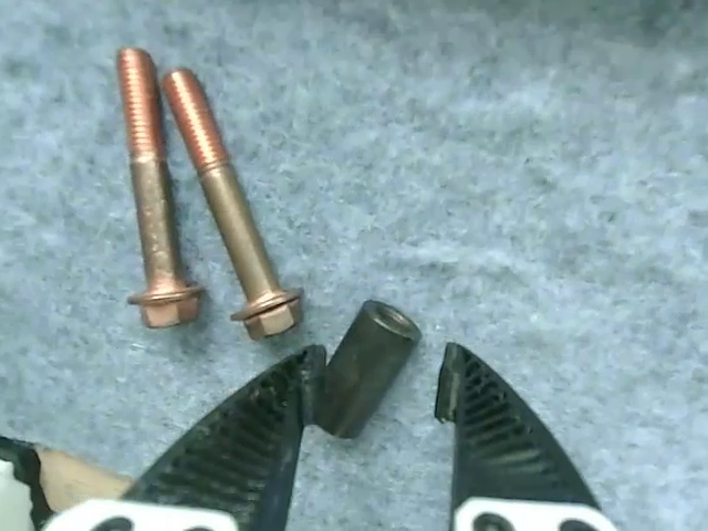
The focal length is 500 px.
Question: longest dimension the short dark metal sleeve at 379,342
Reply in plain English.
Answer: Around 3.7 centimeters long.

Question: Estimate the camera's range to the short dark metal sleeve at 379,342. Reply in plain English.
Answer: 12.4 centimeters, roughly.

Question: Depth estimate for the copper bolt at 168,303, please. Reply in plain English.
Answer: It's 13.4 centimeters away.

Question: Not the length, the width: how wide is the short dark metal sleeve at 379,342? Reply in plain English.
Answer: That'd be about 1.7 centimeters.

